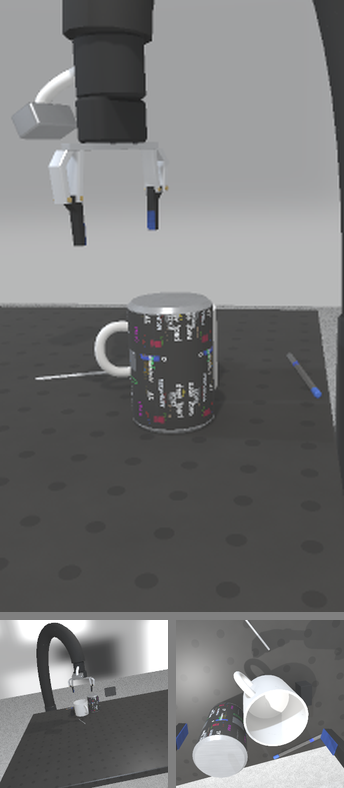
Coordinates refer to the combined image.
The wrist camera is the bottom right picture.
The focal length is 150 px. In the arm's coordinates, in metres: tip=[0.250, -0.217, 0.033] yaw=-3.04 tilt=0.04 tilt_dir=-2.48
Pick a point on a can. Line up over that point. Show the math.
Can: pixel (222, 742)
Going straight down, the gripper lands at: (249, 694)
Offset right in the image ≈ -0.033 m
Offset up in the image ≈ -0.051 m
Image right, in the arm's axes = (cos(yaw), sin(yaw)) = (cos(-3.04), sin(-3.04)) = (-0.995, -0.101)
Image up, in the arm's axes = (-sin(yaw), cos(yaw)) = (0.101, -0.995)
Move = offset right · image right + offset up · image up = -0.033 · (-0.995, -0.101) + (-0.051) · (0.101, -0.995) = (0.028, 0.054) m
Target = tip + move = (0.250, -0.217) + (0.028, 0.054) = (0.278, -0.163) m
Distance to move = √(0.028² + 0.054²) = 0.061 m
Lined up before moving (within 0.02 m)? 0.061 ≥ 0.02, so no
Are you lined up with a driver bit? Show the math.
Driver bit: pixel (252, 628)
Going straight down, the gripper lands at: (249, 694)
Offset right in the image ≈ 0.004 m
Offset up in the image ≈ 0.084 m
Image right, in the arm's axes = (cos(yaw), sin(yaw)) = (cos(-3.04), sin(-3.04)) = (-0.995, -0.101)
Image up, in the arm's axes = (-sin(yaw), cos(yaw)) = (0.101, -0.995)
Move = offset right · image right + offset up · image up = 0.004 · (-0.995, -0.101) + 0.084 · (0.101, -0.995) = (0.005, -0.084) m
Target = tip + move = (0.250, -0.217) + (0.005, -0.084) = (0.255, -0.301) m
Distance to move = √(0.005² + (-0.084)²) = 0.084 m
Lined up (within 0.02 m)? 0.084 ≥ 0.02, so no
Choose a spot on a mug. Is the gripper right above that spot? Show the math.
Mug: pixel (271, 710)
Going straight down, the gripper lands at: (249, 694)
Offset right in the image ≈ 0.050 m
Offset up in the image ≈ -0.055 m
Image right, in the arm's axes = (cos(yaw), sin(yaw)) = (cos(-3.04), sin(-3.04)) = (-0.995, -0.101)
Image up, in the arm's axes = (-sin(yaw), cos(yaw)) = (0.101, -0.995)
Move = offset right · image right + offset up · image up = 0.050 · (-0.995, -0.101) + (-0.055) · (0.101, -0.995) = (-0.055, 0.050) m
Target = tip + move = (0.250, -0.217) + (-0.055, 0.050) = (0.195, -0.167) m
Distance to move = √((-0.055)² + 0.050²) = 0.074 m
Lined up (within 0.02 m)? 0.074 ≥ 0.02, so no
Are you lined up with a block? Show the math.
Block: pixel (304, 691)
Going straight down, the gripper lands at: (249, 694)
Offset right in the image ≈ 0.095 m
Offset up in the image ≈ -0.009 m (measured in the arm's xy plane; from this camera angle, the point appears above the landing spot)
Image right, in the arm's axes = (cos(yaw), sin(yaw)) = (cos(-3.04), sin(-3.04)) = (-0.995, -0.101)
Image up, in the arm's axes = (-sin(yaw), cos(yaw)) = (0.101, -0.995)
Move = offset right · image right + offset up · image up = 0.095 · (-0.995, -0.101) + (-0.009) · (0.101, -0.995) = (-0.095, -0.001) m
Target = tip + move = (0.250, -0.217) + (-0.095, -0.001) = (0.155, -0.218) m
Distance to move = √((-0.095)² + (-0.001)²) = 0.095 m
Lined up (within 0.02 m)? 0.095 ≥ 0.02, so no
